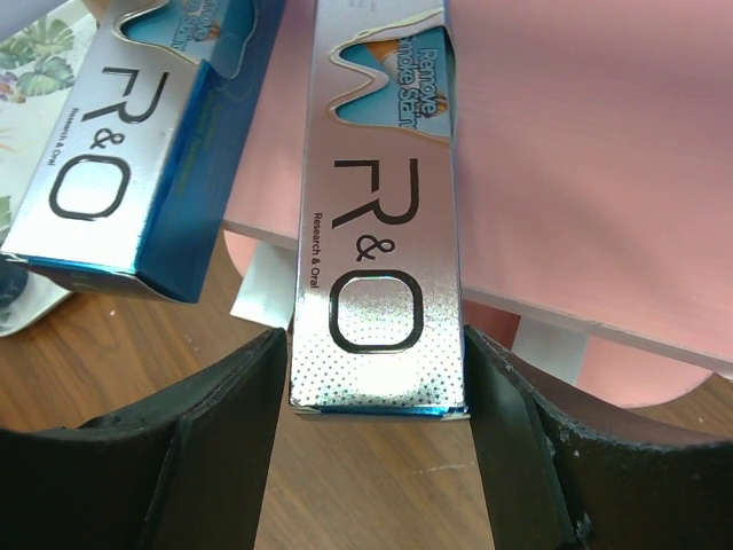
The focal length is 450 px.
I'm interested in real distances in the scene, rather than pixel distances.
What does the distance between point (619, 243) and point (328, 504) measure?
266 millimetres

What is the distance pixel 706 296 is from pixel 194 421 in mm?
168

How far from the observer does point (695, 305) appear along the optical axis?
15.5cm

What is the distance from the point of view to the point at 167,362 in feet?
1.203

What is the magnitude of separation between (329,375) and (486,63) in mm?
155

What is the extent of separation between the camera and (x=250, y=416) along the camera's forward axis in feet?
0.352

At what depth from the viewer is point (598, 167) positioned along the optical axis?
0.575 feet

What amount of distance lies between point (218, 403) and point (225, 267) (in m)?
0.321

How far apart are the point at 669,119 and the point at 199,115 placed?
0.183 m

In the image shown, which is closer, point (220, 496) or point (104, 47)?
point (220, 496)

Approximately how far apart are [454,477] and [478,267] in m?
0.213

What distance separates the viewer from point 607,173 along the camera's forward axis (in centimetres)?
17.4

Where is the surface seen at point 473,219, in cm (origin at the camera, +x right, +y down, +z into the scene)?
(3.8, -2.4, 17.3)

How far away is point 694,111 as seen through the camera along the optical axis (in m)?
0.180

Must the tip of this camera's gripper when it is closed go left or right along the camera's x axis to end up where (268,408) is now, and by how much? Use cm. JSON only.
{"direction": "left", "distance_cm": 2.8}

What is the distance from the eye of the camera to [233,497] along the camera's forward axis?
0.313 feet

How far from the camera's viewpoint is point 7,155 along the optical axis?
442mm

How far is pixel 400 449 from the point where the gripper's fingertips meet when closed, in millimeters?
210

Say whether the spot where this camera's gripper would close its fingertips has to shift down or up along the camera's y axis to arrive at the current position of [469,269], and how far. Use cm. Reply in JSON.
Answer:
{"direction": "up", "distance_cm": 2.2}

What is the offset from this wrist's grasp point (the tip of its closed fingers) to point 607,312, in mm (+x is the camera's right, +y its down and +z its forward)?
(83, -7, 8)

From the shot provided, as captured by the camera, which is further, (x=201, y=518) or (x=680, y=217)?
(x=680, y=217)

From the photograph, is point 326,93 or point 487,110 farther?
point 487,110

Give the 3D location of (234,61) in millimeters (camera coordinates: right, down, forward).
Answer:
(-56, -88, 177)

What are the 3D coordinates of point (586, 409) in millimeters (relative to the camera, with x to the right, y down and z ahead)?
(39, 23, 82)

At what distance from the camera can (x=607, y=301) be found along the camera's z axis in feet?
0.521

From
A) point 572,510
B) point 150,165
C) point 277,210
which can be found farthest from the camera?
point 277,210

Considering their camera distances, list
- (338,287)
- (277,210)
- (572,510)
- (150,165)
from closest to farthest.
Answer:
(572,510), (338,287), (150,165), (277,210)
